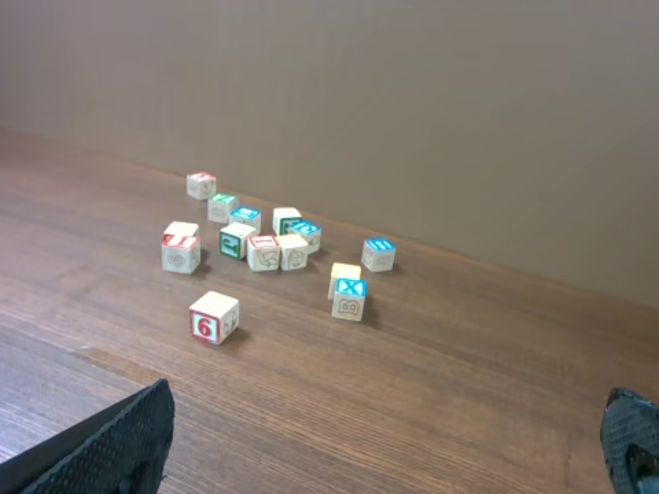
- How far apart are the jaw tips and the white digit cube at <352, 288>?
- 349 mm
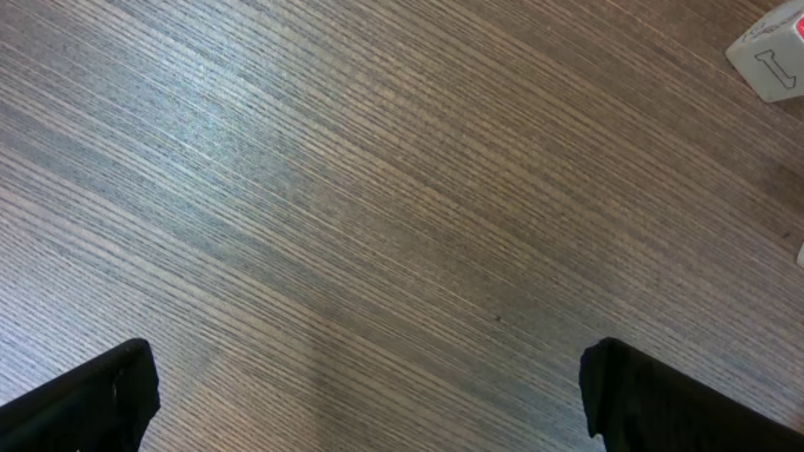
- How far apart are the jaw tips and the white cube at <772, 55>?
- 200 mm
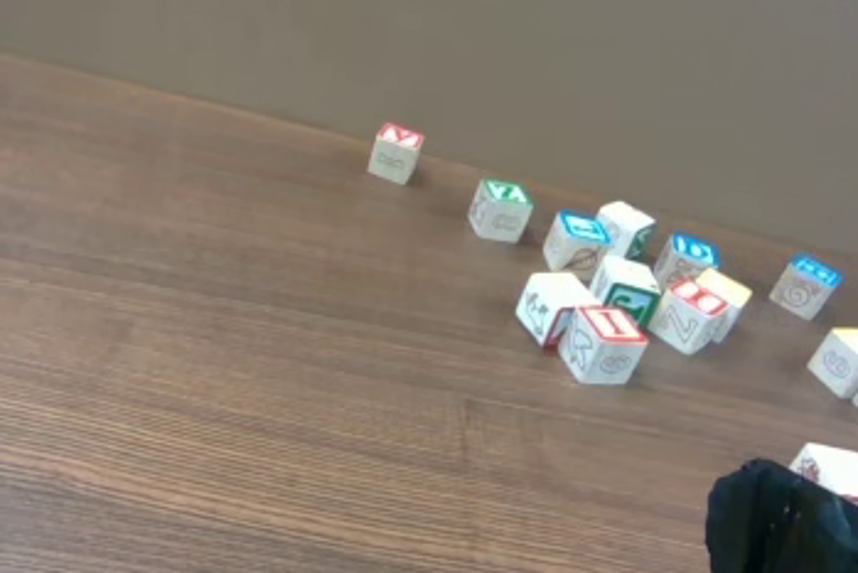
- How far apart are the jaw tips and the white cube at <839, 468>?
- 362 mm
